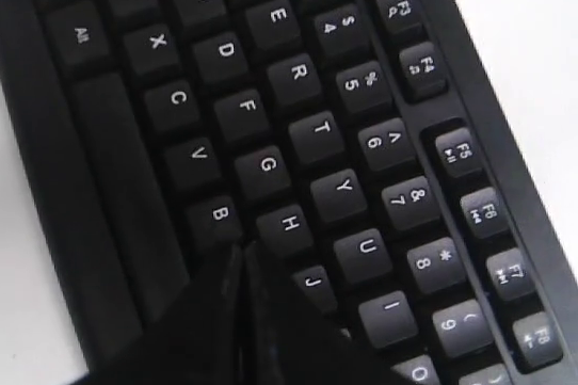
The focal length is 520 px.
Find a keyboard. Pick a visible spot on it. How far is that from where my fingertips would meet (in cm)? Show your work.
Where the fingertips would meet: pixel (242, 310), depth ≈ 12.0 cm
Keyboard: pixel (217, 86), depth ≈ 16.4 cm
Ahead = object depth - fingertip depth = 16.4 - 12.0 = 4.4 cm
Right of the fingertips ≈ -0.7 cm
Down from the fingertips ≈ -5.7 cm
Straight-line distance = √(ahead² + right² + down²) = √(4.4² + (-0.7)² + (-5.7)²) = 7.2 cm
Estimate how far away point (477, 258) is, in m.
0.158
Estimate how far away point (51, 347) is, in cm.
17.2
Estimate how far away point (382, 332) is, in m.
0.155
